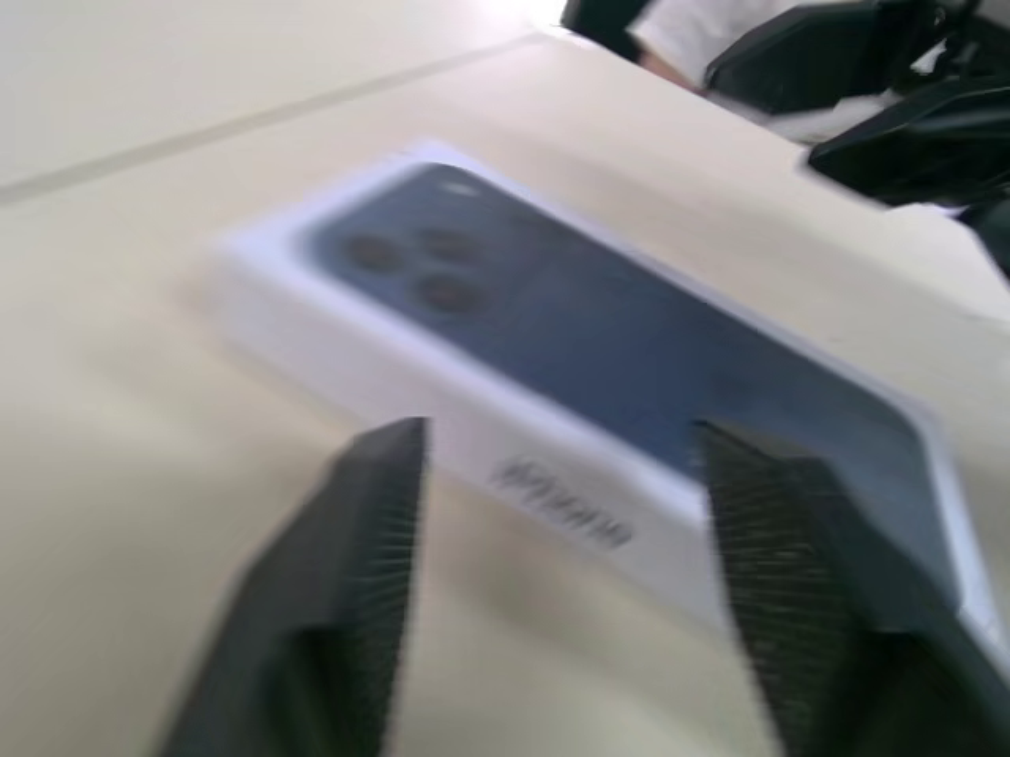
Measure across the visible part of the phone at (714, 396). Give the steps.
Physical span ≈ 16.7 cm
Edges: (362, 204), (938, 519)
Span in the image = √((938 − 362)² + (519 − 204)²) = 657 px
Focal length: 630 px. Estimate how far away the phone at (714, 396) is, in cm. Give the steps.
Depth = focal length × physical span / span in the image = 630 × 16.7 / 657 = 16.0 cm
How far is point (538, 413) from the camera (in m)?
0.13
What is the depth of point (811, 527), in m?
0.07
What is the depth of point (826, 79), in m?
0.20
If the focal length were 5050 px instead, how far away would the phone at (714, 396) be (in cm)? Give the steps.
Depth = focal length × physical span / span in the image = 5050 × 16.7 / 657 = 128.4 cm
